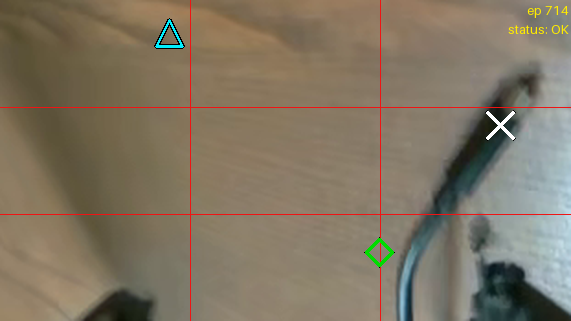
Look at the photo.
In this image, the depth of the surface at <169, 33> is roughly 23.2cm.
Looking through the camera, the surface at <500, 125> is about 15.0cm away.
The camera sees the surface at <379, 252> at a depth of 20.3cm.
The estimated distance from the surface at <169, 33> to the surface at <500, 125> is 13.5cm.
